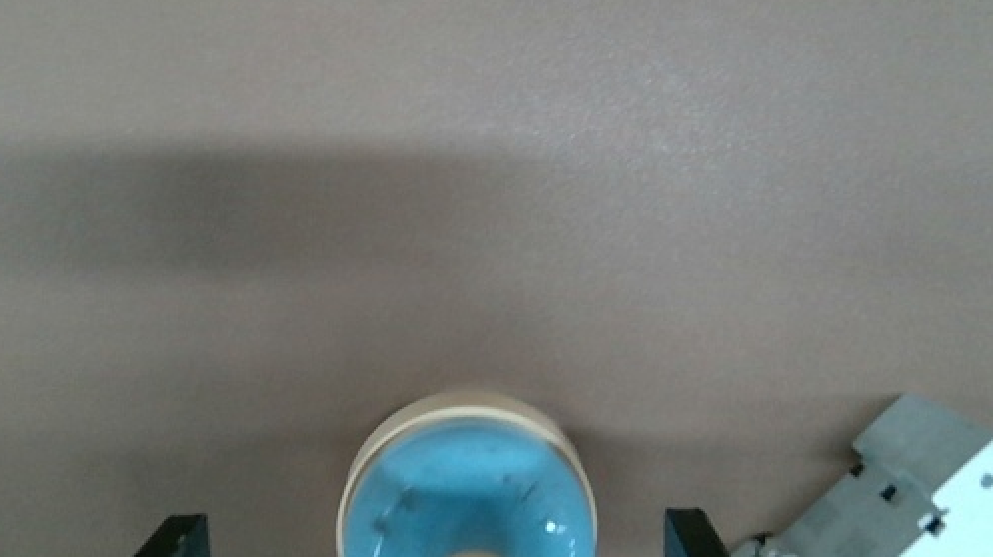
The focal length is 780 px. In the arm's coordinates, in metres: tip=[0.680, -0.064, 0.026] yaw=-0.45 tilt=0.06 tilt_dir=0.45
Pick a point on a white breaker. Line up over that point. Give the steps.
White breaker: at (944, 552)
Where the gripper would land: (437, 525)
Gap right in the picture ≈ 0.110 m
Gap up in the picture ≈ -0.010 m
Picture right, in the arm's axes = (cos(yaw), sin(yaw)) = (cos(-0.45), sin(-0.45)) = (0.900, -0.435)
Picture up, in the arm's axes = (-sin(yaw), cos(yaw)) = (0.435, 0.900)
Move = gap right · picture right + gap up · picture up = 0.110 · (0.900, -0.435) + (-0.010) · (0.435, 0.900) = (0.095, -0.057) m
Target = tip + move = (0.680, -0.064) + (0.095, -0.057) = (0.775, -0.121) m
Distance to move = √(0.095² + (-0.057)²) = 0.111 m
Lined up already (within 0.02 m)? 0.111 ≥ 0.02, so no
